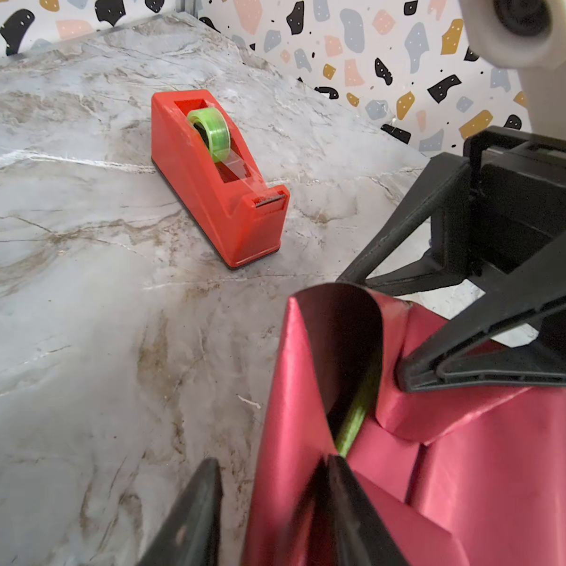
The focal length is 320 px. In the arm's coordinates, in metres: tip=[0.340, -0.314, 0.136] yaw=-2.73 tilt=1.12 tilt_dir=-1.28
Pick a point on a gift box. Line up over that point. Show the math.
Gift box: at (494, 472)
Spot straight below the gripper: (272, 482)
Gap right in the image ≈ 0.102 m
Gap up in the image ≈ 0.009 m
Image right, in the arm's axes = (cos(yaw), sin(yaw)) = (cos(-2.73), sin(-2.73)) = (-0.916, -0.400)
Image up, in the arm's axes = (-sin(yaw), cos(yaw)) = (0.400, -0.916)
Move = gap right * image right + gap up * image up = 0.102 * (-0.916, -0.400) + 0.009 * (0.400, -0.916) = (-0.090, -0.049) m
New position = tip + move = (0.340, -0.314) + (-0.090, -0.049) = (0.250, -0.363) m
Distance to move = sqrt((-0.090)^2 + (-0.049)^2) = 0.102 m
Lined up before moving (within 0.02 m)? 0.102 >= 0.02, so no
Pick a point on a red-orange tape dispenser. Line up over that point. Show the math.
Red-orange tape dispenser: at (206, 210)
Spot straight below the gripper: (272, 482)
Gap right in the image ≈ -0.036 m
Gap up in the image ≈ 0.209 m
Image right, in the arm's axes = (cos(yaw), sin(yaw)) = (cos(-2.73), sin(-2.73)) = (-0.916, -0.400)
Image up, in the arm's axes = (-sin(yaw), cos(yaw)) = (0.400, -0.916)
Move = gap right * image right + gap up * image up = -0.036 * (-0.916, -0.400) + 0.209 * (0.400, -0.916) = (0.117, -0.177) m
New position = tip + move = (0.340, -0.314) + (0.117, -0.177) = (0.457, -0.491) m
Distance to move = sqrt(0.117^2 + (-0.177)^2) = 0.212 m
Lined up before moving (within 0.02 m)? 0.212 >= 0.02, so no
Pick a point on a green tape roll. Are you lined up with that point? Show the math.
Green tape roll: at (213, 130)
Spot straight below the gripper: (272, 482)
Gap right in the image ≈ -0.040 m
Gap up in the image ≈ 0.248 m
Image right, in the arm's axes = (cos(yaw), sin(yaw)) = (cos(-2.73), sin(-2.73)) = (-0.916, -0.400)
Image up, in the arm's axes = (-sin(yaw), cos(yaw)) = (0.400, -0.916)
Move = gap right * image right + gap up * image up = -0.040 * (-0.916, -0.400) + 0.248 * (0.400, -0.916) = (0.136, -0.211) m
New position = tip + move = (0.340, -0.314) + (0.136, -0.211) = (0.476, -0.525) m
Distance to move = sqrt(0.136^2 + (-0.211)^2) = 0.251 m
Lined up (within 0.02 m)? 0.251 >= 0.02, so no
